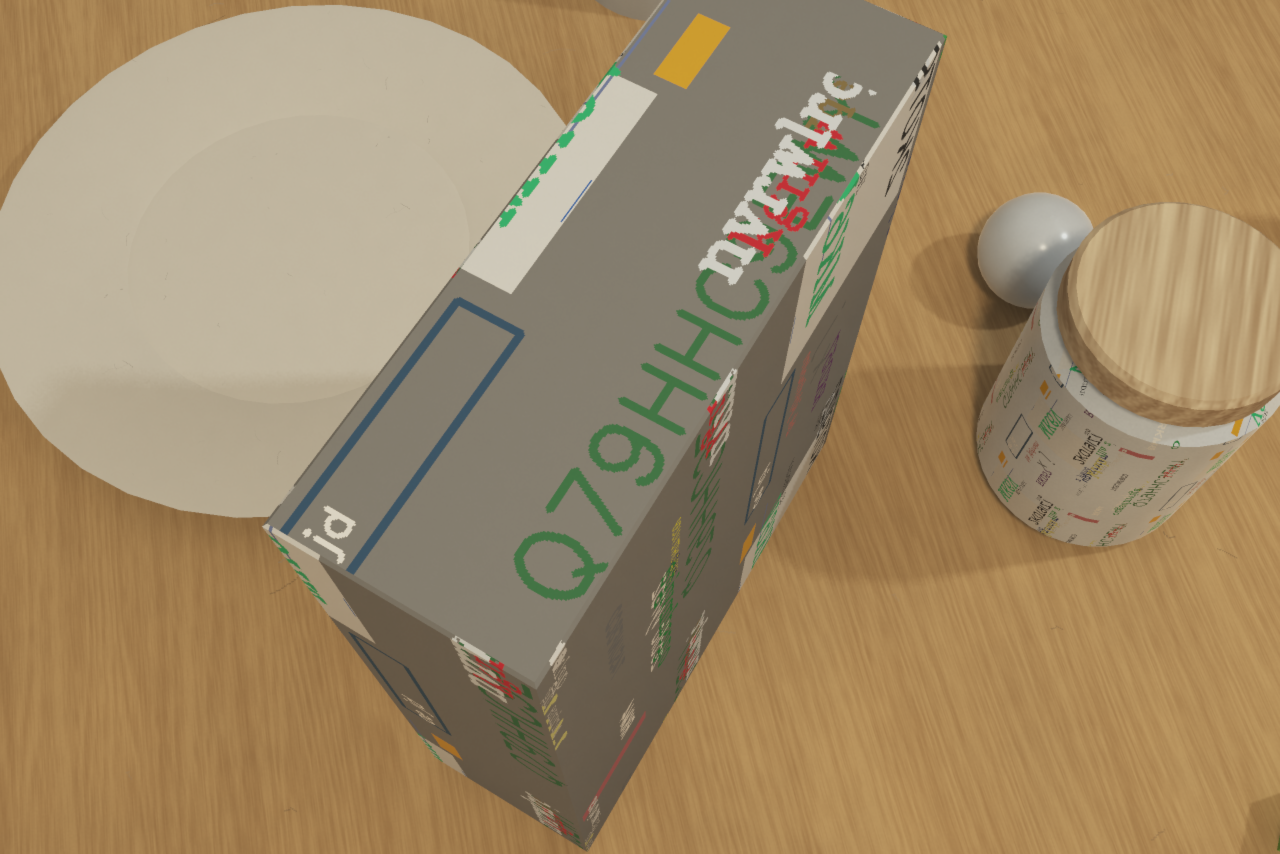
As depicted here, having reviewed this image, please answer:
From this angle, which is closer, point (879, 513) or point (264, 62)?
point (879, 513)

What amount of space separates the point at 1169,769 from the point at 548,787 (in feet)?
0.720

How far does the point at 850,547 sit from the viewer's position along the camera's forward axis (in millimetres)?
457

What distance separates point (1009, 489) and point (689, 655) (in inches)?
5.09

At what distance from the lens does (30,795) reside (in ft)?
1.384

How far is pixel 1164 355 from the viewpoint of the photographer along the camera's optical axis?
0.365 meters

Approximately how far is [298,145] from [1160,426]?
34.6 cm

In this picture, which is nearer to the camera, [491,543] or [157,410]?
[491,543]

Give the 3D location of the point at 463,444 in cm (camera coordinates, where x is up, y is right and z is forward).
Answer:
(-0.3, -3.3, 24.0)

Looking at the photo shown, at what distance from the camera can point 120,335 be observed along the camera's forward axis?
487 millimetres

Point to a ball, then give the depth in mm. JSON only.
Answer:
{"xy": [1029, 244], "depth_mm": 464}

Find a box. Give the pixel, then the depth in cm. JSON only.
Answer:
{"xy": [617, 396], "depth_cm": 24.4}

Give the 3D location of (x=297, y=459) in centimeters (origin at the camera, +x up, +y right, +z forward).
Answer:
(-1.2, -12.1, 46.0)

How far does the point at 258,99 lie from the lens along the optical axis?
533mm

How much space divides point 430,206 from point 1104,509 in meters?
0.276

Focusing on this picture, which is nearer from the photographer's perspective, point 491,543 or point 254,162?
point 491,543

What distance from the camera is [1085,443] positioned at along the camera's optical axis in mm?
393

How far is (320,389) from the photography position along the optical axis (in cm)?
48.0

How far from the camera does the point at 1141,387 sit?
0.362 metres
